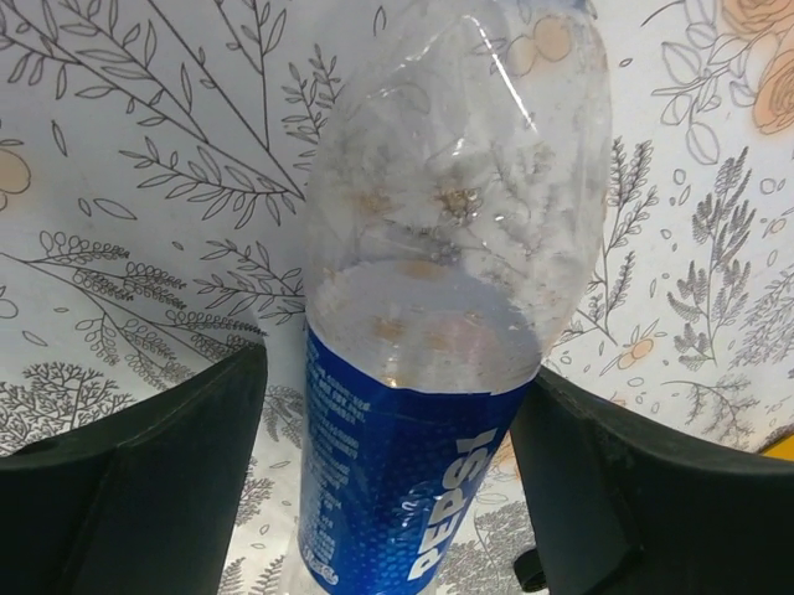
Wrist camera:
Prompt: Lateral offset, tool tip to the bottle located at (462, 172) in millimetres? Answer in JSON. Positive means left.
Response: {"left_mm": -21}

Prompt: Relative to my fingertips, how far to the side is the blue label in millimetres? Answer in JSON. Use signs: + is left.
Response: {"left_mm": -3}

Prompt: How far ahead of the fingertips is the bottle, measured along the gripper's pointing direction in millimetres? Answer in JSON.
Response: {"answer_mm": 28}

